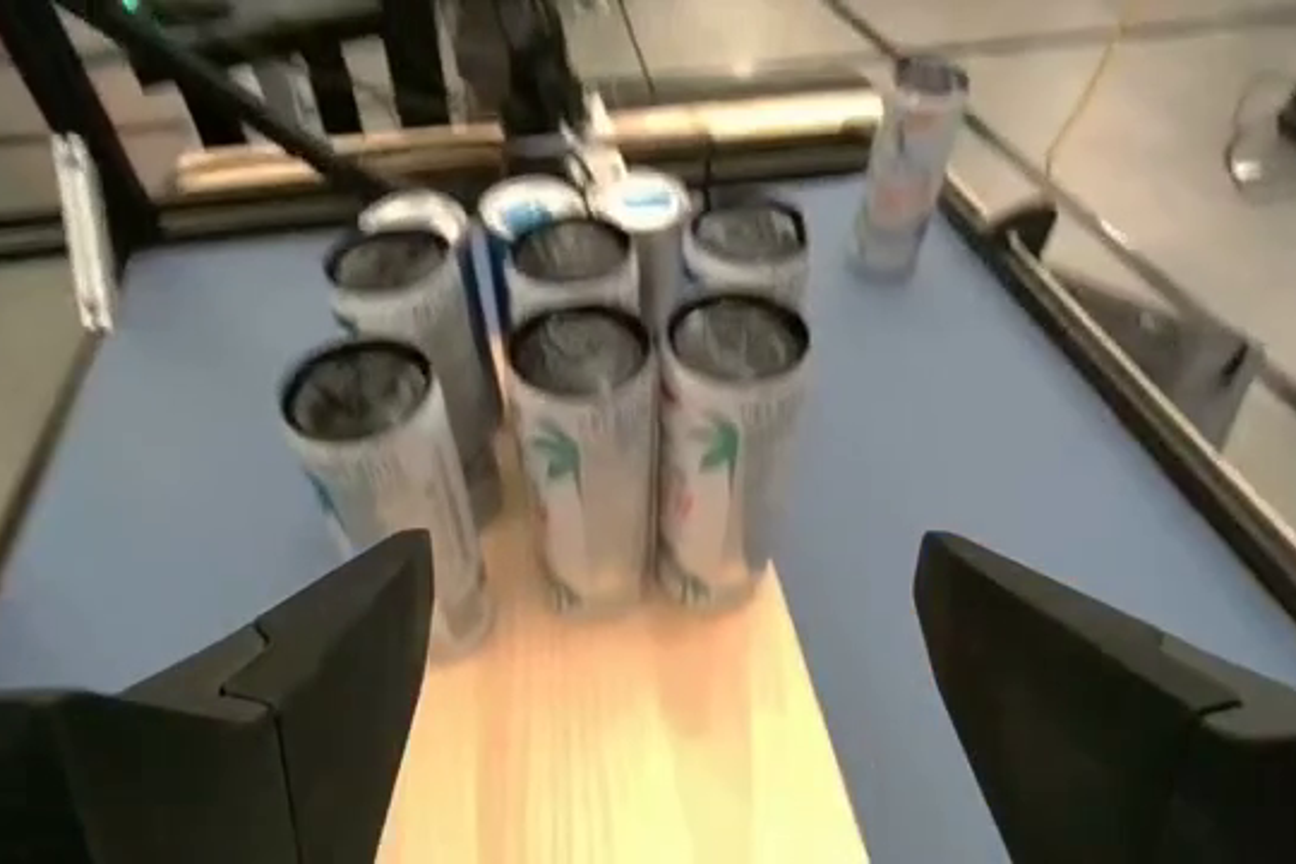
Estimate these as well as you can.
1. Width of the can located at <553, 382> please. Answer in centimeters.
roughly 5.1cm
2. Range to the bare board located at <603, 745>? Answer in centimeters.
roughly 34.8cm
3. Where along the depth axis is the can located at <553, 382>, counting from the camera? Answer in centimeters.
roughly 28.1cm
